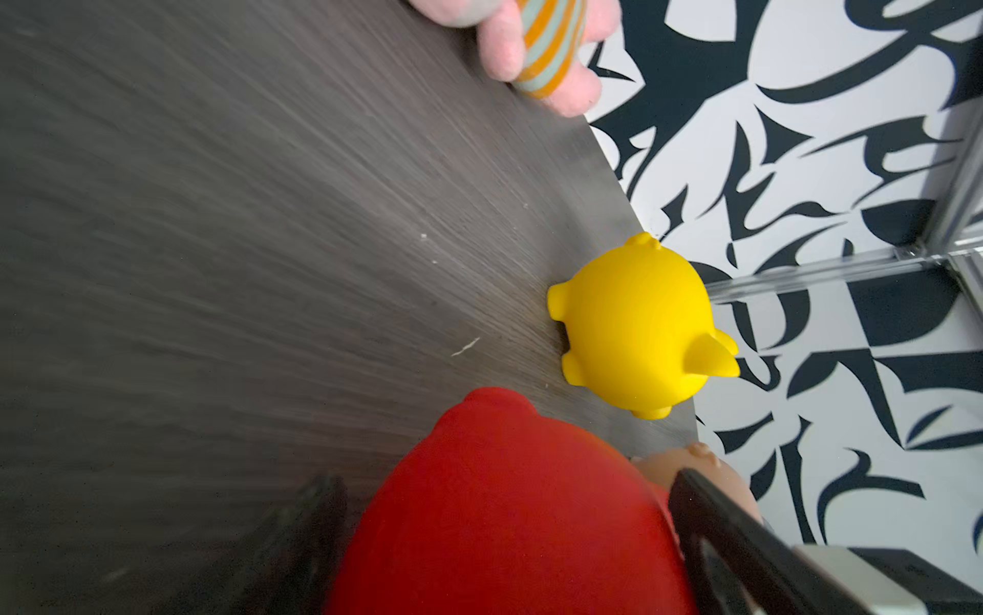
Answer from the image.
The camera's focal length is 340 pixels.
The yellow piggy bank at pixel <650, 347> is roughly 4.3 in across.
